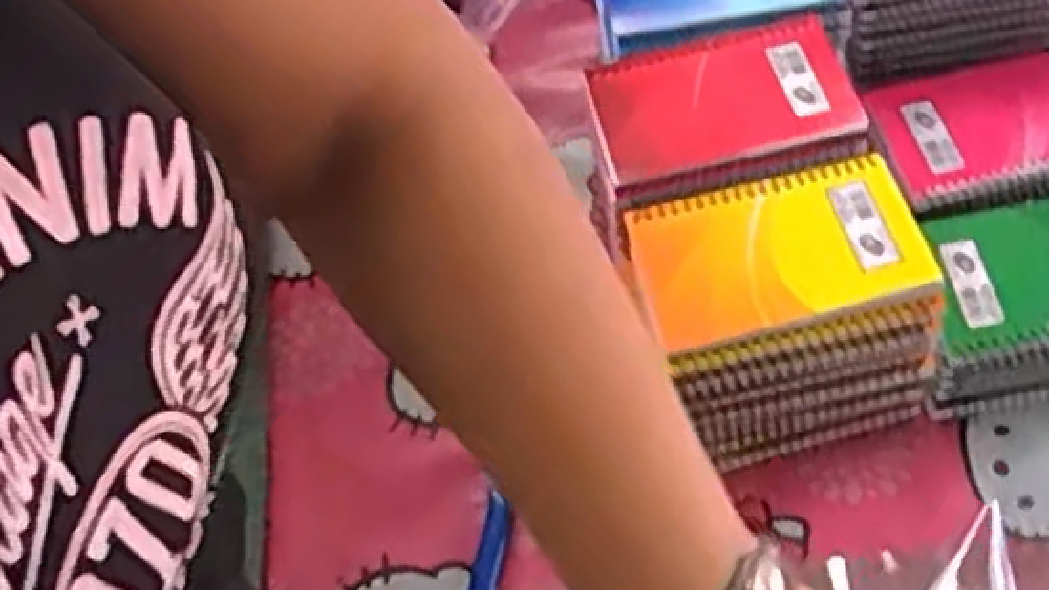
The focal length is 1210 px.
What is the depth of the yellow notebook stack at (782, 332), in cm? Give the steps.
Edges: (660, 345), (939, 266)
Physical size ≈ 14.5 cm
Apparent size = √((939 − 660)² + (345 − 266)²) = 290 px
Distance from the camera = focal length × physical size / apparent size = 1210 × 14.5 / 290 = 60.5 cm
